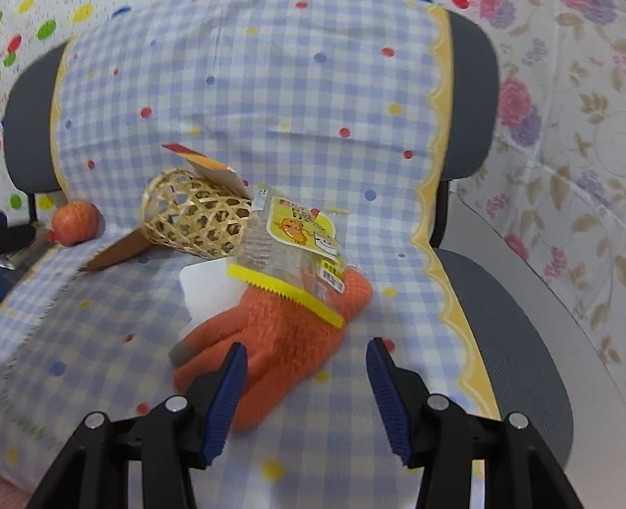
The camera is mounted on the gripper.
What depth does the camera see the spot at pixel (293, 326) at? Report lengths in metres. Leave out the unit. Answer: 0.198
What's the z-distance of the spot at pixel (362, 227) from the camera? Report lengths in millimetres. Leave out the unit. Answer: 376
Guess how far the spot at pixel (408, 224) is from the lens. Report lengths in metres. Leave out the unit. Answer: 0.377
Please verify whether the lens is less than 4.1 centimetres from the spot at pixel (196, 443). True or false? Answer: False.
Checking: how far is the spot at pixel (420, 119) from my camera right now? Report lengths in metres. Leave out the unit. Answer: 0.308
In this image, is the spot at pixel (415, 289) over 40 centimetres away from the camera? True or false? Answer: False.
